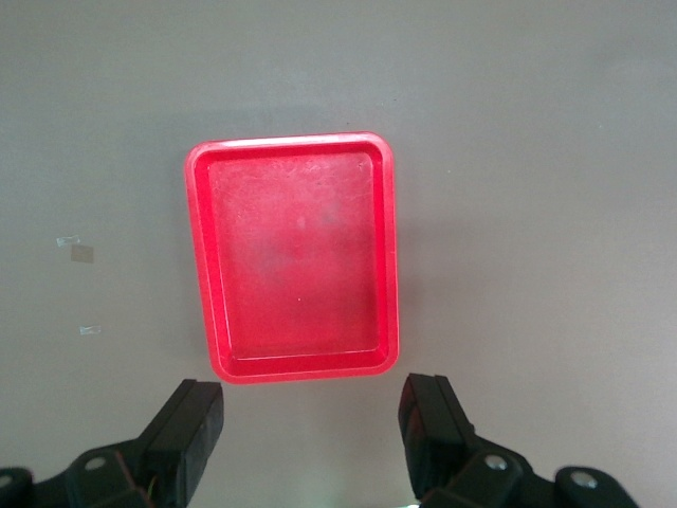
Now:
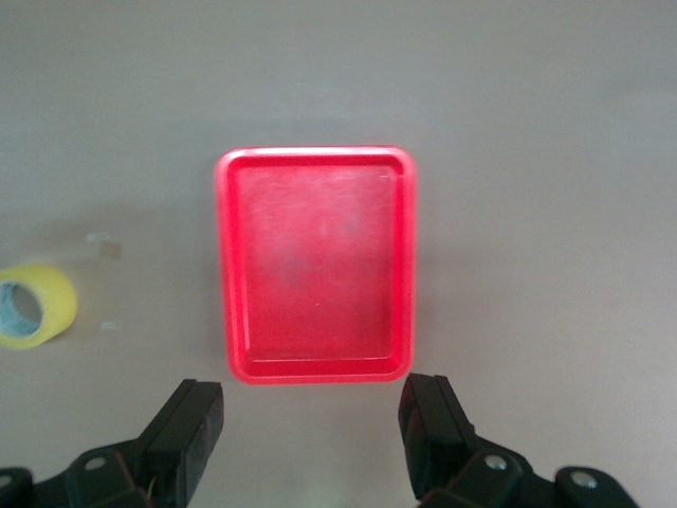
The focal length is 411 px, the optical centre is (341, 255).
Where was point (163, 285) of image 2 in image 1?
[139, 287]
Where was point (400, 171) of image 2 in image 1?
[378, 158]
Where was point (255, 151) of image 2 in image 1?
[226, 144]
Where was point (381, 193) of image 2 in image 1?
[359, 181]
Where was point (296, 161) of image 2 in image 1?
[268, 152]
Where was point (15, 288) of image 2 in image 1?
out of view
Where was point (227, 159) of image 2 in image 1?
[197, 153]
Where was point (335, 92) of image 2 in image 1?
[306, 77]
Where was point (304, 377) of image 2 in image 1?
[289, 374]
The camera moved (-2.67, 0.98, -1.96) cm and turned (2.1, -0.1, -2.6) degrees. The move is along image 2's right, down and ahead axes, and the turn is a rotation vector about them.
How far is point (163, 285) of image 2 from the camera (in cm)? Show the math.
Match in image 1: (139, 287)
Lens distortion: small
With the camera's turn undone = (139, 287) rotated by (-2.1, 0.1, 2.6) degrees = (138, 293)
Disparity in x = 138 − 163 = -25 px
Pixels from centre = 138 − 341 = -203 px
Depth = (focal length × move right − pixels from centre × move ahead) / disparity = (411 × (-2.67) − (-203) × (-1.96)) / (-25) = (-1097.37 − 397.88) / (-25) = -1495.25 / (-25) = 59.8 cm
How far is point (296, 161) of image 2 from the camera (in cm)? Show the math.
Match in image 1: (268, 152)
Lens distortion: small
With the camera's turn undone = (268, 152) rotated by (-2.1, 0.1, 2.6) degrees = (274, 165)
Disparity in x = 274 − 296 = -22 px
Pixels from centre = 274 − 341 = -67 px
Depth = (focal length × move right − pixels from centre × move ahead) / disparity = (411 × (-2.67) − (-67) × (-1.96)) / (-22) = (-1097.37 − 131.32) / (-22) = -1228.69 / (-22) = 55.8 cm
